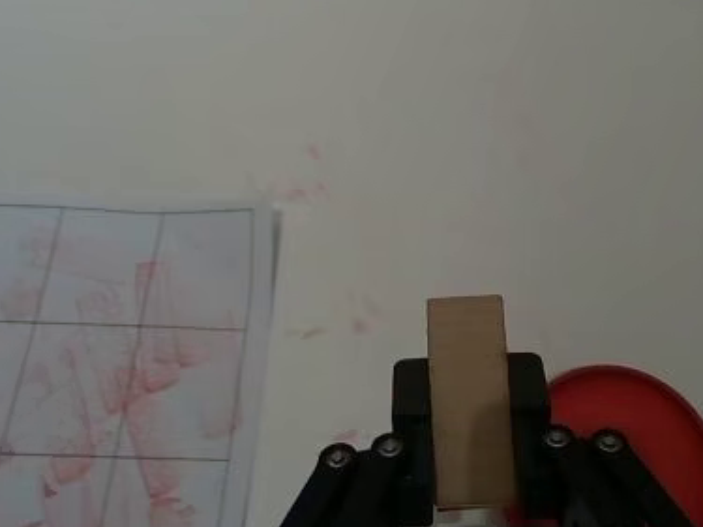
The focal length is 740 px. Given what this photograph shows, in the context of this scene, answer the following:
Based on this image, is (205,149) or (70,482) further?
(205,149)

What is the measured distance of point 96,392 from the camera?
243 millimetres

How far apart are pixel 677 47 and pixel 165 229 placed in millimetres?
202

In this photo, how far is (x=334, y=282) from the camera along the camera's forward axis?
0.251 metres

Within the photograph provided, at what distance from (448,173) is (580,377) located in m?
0.084

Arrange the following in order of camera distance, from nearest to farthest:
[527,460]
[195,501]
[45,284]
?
1. [527,460]
2. [195,501]
3. [45,284]

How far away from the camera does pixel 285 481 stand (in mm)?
230

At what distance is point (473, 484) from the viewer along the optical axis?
155mm

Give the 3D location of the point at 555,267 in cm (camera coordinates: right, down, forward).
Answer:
(7.0, 0.1, 24.9)

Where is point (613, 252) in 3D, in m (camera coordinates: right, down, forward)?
(0.091, -0.004, 0.249)

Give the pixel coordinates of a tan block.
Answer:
(469, 396)

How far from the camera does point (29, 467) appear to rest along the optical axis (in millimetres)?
237

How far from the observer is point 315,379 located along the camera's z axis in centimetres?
24.0

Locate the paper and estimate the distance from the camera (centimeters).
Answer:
[59, 379], 24.5 centimeters

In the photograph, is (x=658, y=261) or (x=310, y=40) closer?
(x=658, y=261)

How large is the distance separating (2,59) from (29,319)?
0.328 ft

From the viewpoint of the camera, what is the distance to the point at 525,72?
0.269 meters

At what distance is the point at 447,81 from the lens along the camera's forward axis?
0.883ft

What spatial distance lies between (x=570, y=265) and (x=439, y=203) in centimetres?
5.0
